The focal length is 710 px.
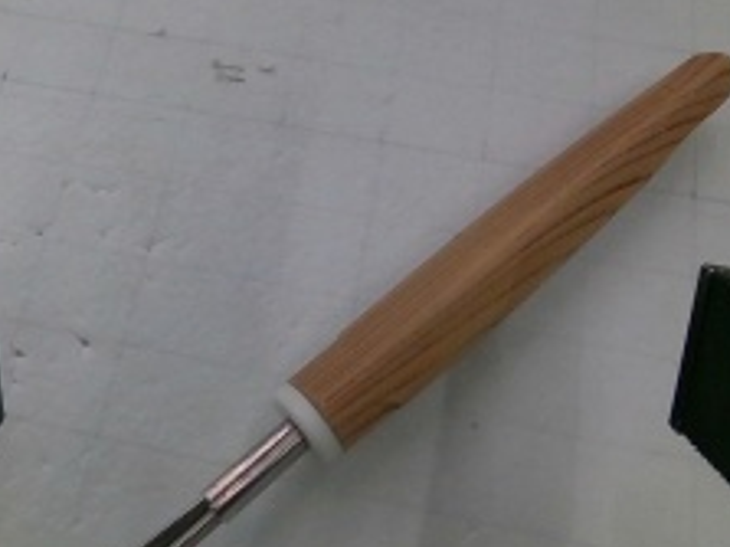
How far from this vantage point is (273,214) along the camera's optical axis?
162mm

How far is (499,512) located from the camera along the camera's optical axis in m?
0.146

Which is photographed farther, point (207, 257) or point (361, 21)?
point (361, 21)

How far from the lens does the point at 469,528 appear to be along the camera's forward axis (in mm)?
144

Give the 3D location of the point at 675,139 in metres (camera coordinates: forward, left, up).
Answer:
(0.161, -0.065, 0.029)

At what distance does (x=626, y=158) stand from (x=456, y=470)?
73mm

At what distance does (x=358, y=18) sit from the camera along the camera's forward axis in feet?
0.600

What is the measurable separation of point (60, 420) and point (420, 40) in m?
0.125

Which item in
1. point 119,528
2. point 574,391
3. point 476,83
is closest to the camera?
point 119,528

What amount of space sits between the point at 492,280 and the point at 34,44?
128 mm

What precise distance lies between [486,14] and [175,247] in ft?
0.329

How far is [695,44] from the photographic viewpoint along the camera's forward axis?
7.49 inches

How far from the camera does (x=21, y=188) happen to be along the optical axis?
0.157m

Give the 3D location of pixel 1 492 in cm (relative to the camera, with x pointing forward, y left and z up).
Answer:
(13.5, 7.3, -4.4)

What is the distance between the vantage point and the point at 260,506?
141mm

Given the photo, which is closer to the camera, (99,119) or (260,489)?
(260,489)

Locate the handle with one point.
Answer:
(512, 253)

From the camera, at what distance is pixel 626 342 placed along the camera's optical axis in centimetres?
16.1
